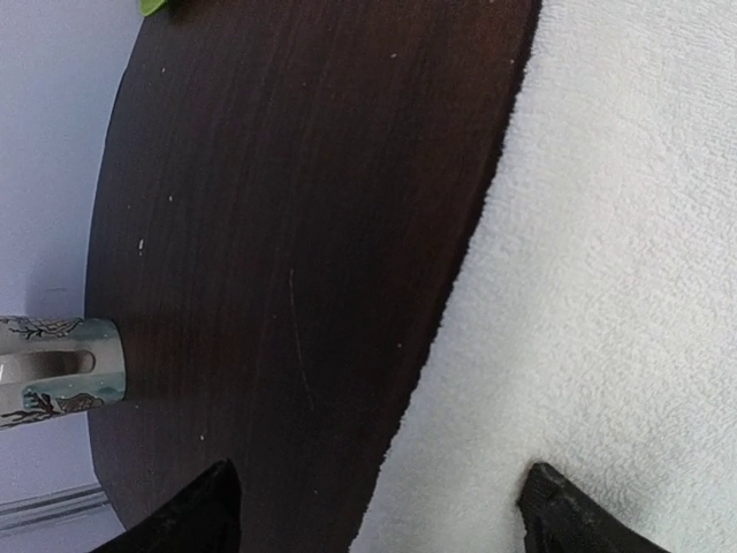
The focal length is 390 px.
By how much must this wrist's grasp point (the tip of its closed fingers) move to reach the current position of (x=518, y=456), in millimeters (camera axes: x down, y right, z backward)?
(-6, 38, -3)

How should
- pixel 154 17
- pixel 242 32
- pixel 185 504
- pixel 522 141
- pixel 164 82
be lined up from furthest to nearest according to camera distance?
pixel 154 17 > pixel 164 82 > pixel 242 32 > pixel 522 141 > pixel 185 504

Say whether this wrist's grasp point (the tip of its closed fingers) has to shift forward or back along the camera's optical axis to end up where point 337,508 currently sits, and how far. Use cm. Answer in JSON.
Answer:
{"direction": "forward", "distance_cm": 4.3}

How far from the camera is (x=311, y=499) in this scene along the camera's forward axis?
145mm

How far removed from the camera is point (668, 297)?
2.87 inches

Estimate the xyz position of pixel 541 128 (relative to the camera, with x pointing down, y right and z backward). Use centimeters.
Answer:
(-4.2, 4.3, -9.1)

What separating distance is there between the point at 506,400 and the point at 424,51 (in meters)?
0.113

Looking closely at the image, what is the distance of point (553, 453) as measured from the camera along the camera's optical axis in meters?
0.091

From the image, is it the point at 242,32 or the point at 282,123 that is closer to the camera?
the point at 282,123

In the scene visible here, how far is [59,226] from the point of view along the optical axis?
310mm

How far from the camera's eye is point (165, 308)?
0.215 meters

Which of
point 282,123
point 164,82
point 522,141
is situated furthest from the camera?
point 164,82

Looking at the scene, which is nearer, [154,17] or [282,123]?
[282,123]

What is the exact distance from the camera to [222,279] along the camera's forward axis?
6.90 inches

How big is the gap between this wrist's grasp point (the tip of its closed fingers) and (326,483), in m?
0.056

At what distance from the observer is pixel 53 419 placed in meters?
0.347

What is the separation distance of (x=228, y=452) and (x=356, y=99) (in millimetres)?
176

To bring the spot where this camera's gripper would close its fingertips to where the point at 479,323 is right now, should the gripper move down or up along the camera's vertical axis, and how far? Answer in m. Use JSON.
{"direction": "up", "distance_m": 0.043}

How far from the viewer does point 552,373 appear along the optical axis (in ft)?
0.301

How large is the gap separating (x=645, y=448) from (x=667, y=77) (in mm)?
93

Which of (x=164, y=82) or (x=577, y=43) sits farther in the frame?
(x=164, y=82)

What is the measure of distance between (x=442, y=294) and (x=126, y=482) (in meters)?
0.387

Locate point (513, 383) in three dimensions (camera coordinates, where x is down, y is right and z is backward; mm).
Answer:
(25, 36, -98)

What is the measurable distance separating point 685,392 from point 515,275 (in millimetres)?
54

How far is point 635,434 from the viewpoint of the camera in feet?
0.253

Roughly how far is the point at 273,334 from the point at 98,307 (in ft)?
0.925

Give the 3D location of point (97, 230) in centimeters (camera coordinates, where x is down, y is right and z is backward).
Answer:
(-5.8, -28.4, -31.8)
